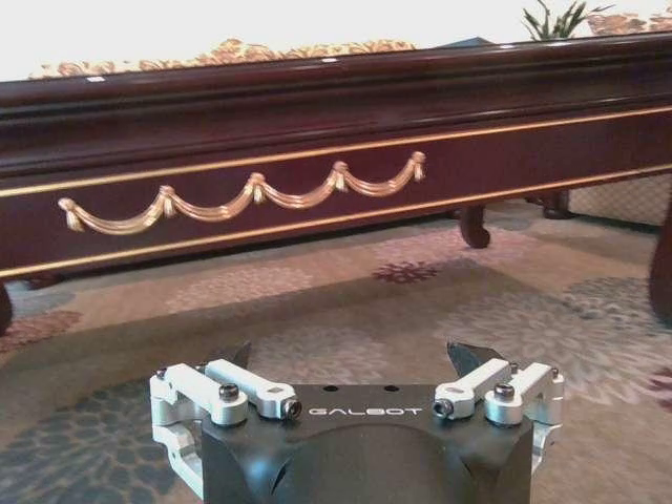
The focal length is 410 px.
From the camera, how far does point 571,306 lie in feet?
3.060

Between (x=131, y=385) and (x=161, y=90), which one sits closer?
(x=161, y=90)

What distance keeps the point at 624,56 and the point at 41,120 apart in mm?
729

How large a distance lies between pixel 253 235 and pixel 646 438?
0.578 metres

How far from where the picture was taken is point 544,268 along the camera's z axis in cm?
118.8

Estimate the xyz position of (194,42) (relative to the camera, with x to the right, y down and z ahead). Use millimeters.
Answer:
(-801, -1237, 2364)

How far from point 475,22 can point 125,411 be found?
297.4 cm

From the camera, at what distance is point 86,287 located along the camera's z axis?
154.5cm

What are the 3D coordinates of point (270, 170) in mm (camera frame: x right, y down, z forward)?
(-78, -106, 511)

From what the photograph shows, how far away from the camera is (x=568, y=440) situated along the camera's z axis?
55.1 centimetres

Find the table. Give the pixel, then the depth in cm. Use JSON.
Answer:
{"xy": [314, 158], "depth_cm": 51.8}

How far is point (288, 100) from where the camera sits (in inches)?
18.99

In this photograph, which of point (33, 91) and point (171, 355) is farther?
point (171, 355)

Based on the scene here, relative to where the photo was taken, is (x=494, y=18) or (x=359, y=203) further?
(x=494, y=18)

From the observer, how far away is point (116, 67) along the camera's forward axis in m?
2.004

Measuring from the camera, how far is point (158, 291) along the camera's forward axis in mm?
1405

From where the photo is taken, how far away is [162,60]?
223.5cm

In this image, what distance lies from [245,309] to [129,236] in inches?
26.38
